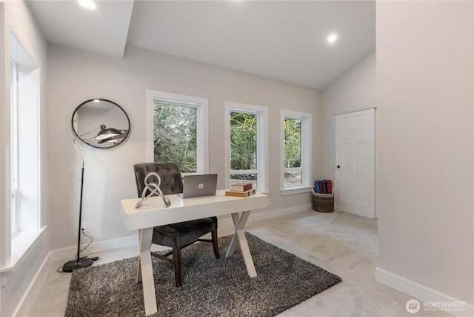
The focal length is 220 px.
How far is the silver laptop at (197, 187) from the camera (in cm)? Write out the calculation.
Edge pixels: (183, 186), (216, 185)
Physical size ≈ 29.5 cm
Apparent size = √((216 - 183)² + (186 - 185)²) = 33 px
Distance = focal length · physical size / apparent size = 220 · 29.5 / 33 = 196.7 cm
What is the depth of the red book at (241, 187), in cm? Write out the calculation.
Edge pixels: (230, 187), (252, 187)
Physical size ≈ 20.1 cm
Apparent size = 252 - 230 = 22 px
Distance = focal length · physical size / apparent size = 220 · 20.1 / 22 = 201.0 cm
